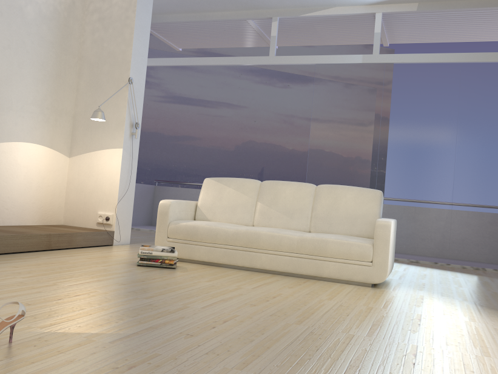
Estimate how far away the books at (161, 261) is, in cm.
461.0
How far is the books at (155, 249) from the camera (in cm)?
461.6
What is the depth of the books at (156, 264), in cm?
461.1
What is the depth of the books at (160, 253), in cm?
461.5
